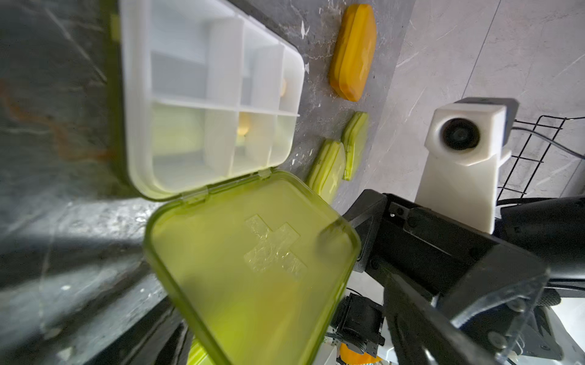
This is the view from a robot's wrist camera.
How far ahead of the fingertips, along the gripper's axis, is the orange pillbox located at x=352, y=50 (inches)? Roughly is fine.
Estimated 6in.
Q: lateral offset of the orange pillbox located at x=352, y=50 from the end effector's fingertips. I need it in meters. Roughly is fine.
It's 0.06m to the right.
